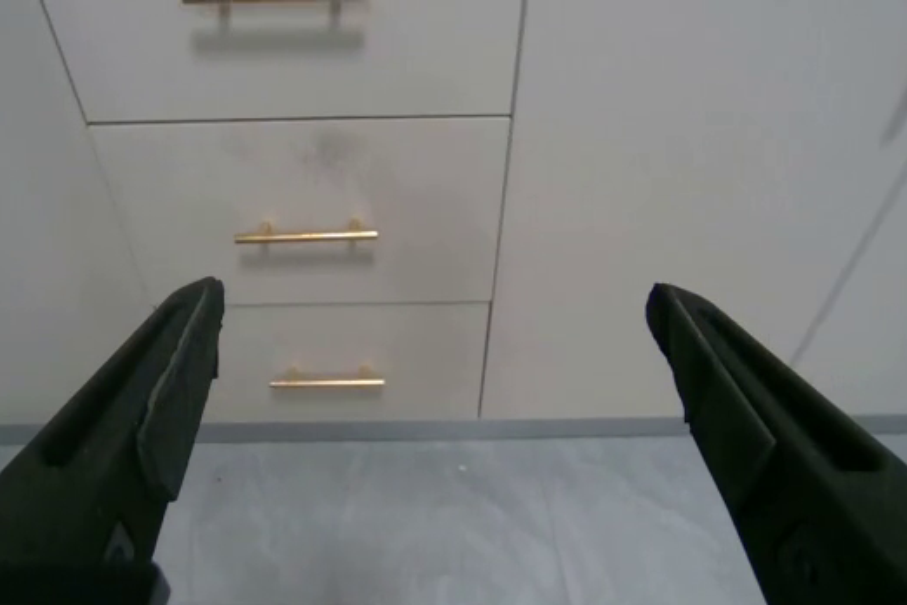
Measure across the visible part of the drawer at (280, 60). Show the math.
Physical span ≈ 39.1 cm
Edge pixels: (66, 60), (513, 60)
Span in the image = 513 − 66 = 447 px
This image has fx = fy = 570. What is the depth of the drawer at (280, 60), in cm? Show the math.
Distance = focal length × physical span / span in the image = 570 × 39.1 / 447 = 49.9 cm
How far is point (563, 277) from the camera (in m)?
0.65
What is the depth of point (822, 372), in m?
0.78
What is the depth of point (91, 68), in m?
0.50
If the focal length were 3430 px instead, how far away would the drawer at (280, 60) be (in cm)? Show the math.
Distance = focal length × physical span / span in the image = 3430 × 39.1 / 447 = 300.0 cm
